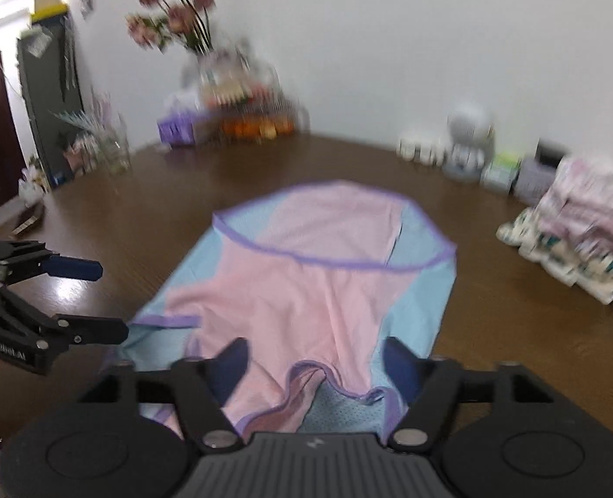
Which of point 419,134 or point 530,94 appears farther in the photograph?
point 419,134

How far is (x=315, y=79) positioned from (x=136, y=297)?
25.35 inches

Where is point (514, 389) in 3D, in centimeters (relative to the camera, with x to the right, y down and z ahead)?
(5.8, 3.9, 7.0)

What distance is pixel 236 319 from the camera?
277mm

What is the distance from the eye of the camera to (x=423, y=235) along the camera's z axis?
1.236 ft

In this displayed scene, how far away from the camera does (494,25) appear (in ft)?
1.296

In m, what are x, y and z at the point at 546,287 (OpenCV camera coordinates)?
(0.268, 0.040, 0.288)

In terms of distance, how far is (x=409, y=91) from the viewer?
580mm

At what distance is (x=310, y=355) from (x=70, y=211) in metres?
0.604

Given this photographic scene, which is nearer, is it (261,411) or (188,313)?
(261,411)

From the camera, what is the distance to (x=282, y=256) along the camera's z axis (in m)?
0.355

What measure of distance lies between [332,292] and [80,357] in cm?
26.2

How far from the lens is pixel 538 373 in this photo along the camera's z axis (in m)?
0.207

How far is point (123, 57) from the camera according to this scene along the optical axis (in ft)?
4.573

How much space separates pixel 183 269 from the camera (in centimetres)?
35.1

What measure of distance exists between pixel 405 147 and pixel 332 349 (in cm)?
49.6

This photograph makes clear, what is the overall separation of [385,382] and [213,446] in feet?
0.623

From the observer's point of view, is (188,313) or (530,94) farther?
(530,94)

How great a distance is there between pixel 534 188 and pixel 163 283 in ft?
1.839

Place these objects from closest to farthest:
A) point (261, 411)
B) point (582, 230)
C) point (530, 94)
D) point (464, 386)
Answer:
1. point (464, 386)
2. point (261, 411)
3. point (582, 230)
4. point (530, 94)

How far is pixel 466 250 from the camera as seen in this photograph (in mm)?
351

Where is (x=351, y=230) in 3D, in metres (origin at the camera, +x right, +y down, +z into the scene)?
(0.054, -0.022, 0.391)

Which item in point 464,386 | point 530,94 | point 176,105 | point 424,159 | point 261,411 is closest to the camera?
point 464,386
